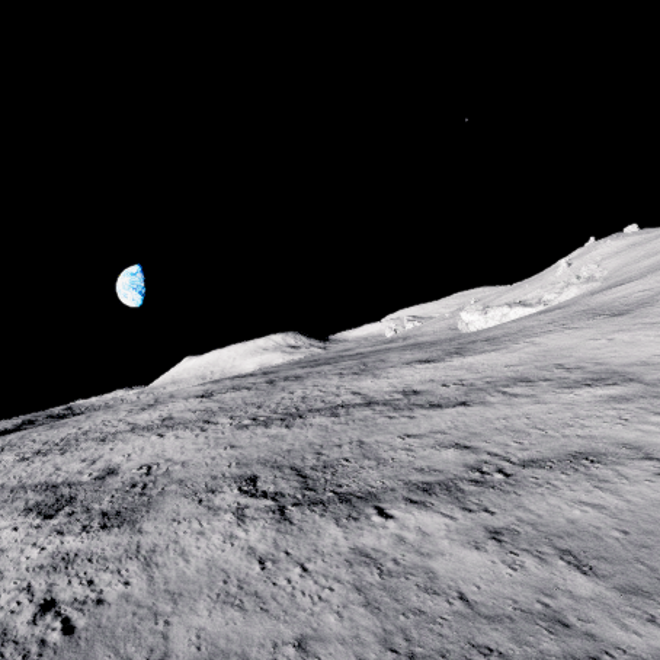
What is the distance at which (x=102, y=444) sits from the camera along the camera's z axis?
146ft

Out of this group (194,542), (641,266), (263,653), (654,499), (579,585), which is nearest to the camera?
(263,653)

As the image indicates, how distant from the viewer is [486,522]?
15884 millimetres

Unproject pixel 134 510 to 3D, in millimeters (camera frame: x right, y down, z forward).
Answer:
(-9852, 9254, 22800)

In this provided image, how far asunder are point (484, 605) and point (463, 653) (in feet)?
5.94

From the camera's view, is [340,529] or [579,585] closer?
[579,585]

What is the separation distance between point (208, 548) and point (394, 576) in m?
7.62

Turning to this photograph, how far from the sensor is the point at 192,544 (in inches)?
703

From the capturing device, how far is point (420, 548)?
1488 cm

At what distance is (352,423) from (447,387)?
30.9 feet

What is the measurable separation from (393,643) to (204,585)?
694cm

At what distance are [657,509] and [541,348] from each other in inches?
1157

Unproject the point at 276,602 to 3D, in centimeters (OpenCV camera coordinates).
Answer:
(-157, 817, 1324)

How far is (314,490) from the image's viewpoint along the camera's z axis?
69.6 feet

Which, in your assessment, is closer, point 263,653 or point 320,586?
point 263,653

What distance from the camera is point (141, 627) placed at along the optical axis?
13083mm

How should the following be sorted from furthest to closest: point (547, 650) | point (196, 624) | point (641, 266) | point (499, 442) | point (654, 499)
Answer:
1. point (641, 266)
2. point (499, 442)
3. point (654, 499)
4. point (196, 624)
5. point (547, 650)

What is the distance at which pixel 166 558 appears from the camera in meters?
17.0

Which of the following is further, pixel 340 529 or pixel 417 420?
pixel 417 420

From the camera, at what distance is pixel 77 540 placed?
20404 mm

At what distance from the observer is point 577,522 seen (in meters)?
15.0

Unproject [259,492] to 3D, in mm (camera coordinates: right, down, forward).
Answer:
(-3447, 8066, 22218)

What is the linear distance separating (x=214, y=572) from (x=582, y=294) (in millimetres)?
77920
